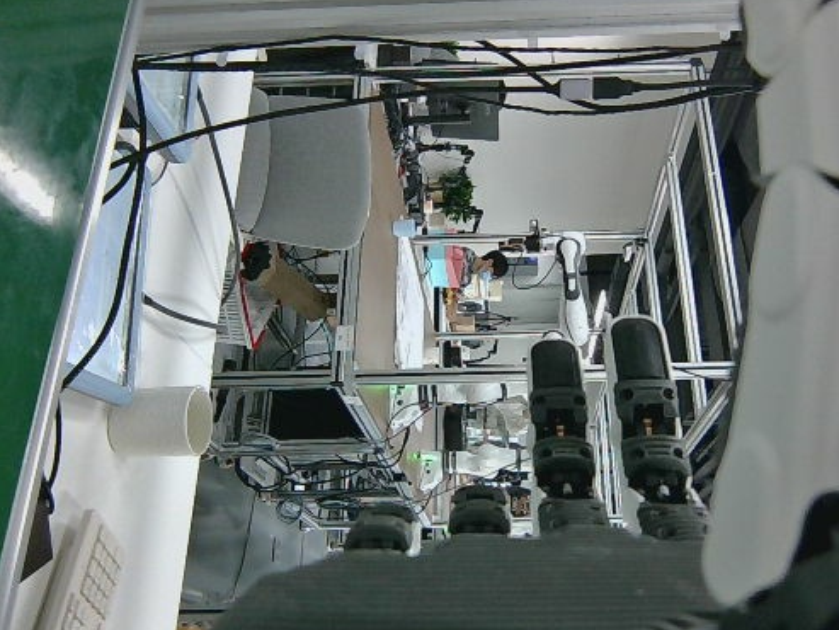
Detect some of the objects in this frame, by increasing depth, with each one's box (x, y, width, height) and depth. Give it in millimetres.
white paper roll: [107, 387, 106, 69]; 935 mm
gray office chair: [237, 90, 134, 160]; 1910 mm

